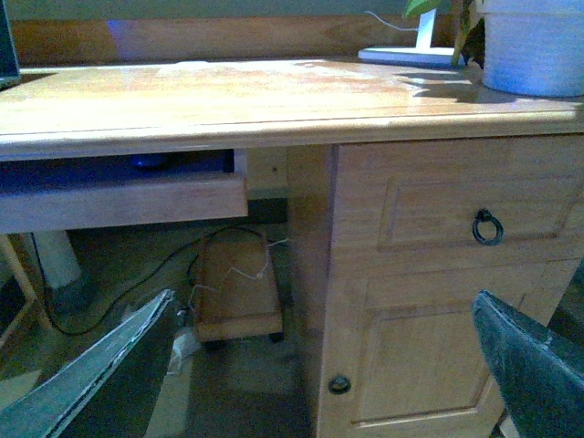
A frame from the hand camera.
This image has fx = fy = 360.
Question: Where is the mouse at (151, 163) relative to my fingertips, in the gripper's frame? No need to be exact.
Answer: Using the gripper's own axes, the move from the fingertips to the mouse at (151, 163) is 16cm to the left, 7cm down and 30cm forward.

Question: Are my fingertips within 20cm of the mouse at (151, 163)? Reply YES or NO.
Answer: NO.

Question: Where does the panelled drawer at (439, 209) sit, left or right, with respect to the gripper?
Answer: Right!

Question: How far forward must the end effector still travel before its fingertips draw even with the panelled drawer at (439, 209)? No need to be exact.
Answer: Looks like 33cm.

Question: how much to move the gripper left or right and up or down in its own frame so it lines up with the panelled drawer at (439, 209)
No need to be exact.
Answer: It's 18cm to the right and 14cm down in the gripper's frame.

